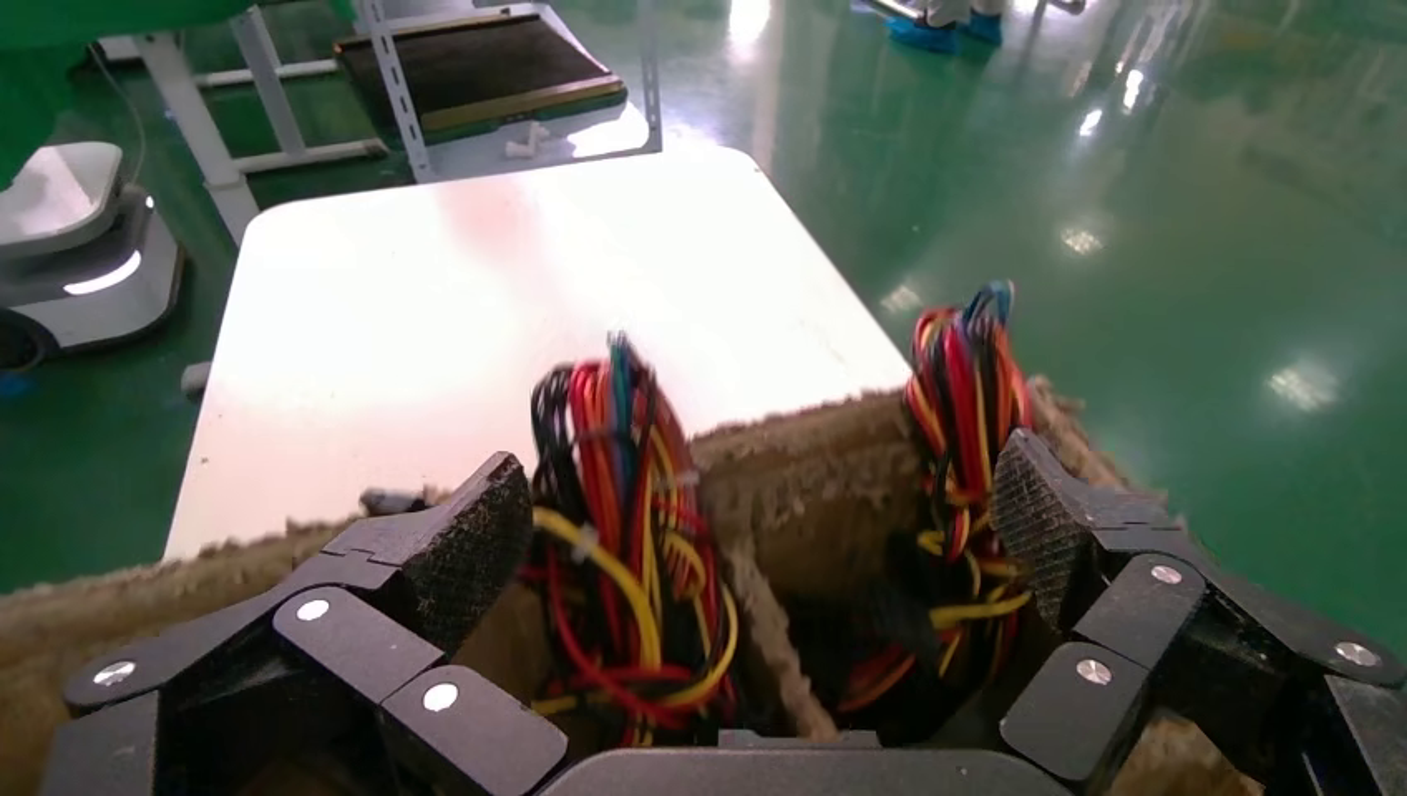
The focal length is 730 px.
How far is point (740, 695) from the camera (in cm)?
18.8
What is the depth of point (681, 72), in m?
2.864
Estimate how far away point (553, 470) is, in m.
0.160
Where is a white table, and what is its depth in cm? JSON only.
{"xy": [496, 299], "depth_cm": 70.6}
